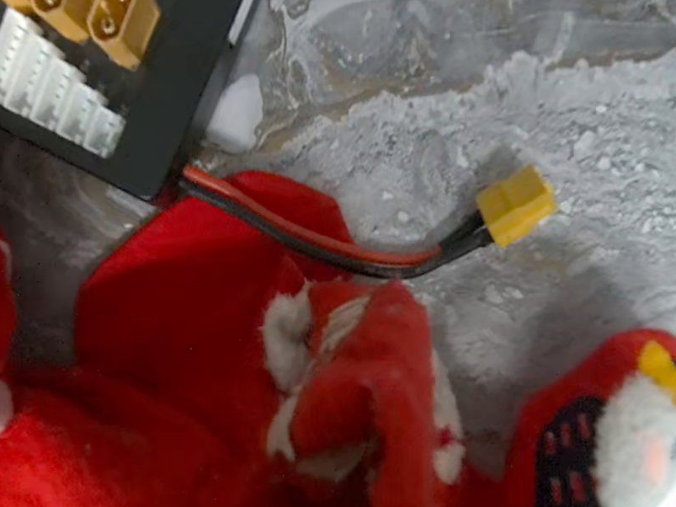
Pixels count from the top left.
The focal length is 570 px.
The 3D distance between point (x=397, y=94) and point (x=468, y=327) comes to 6.2 centimeters.
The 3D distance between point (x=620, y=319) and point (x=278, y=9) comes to 12.2 centimeters.
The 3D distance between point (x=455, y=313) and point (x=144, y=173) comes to 8.9 centimeters.
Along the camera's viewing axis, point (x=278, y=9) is 15.6 centimeters out.
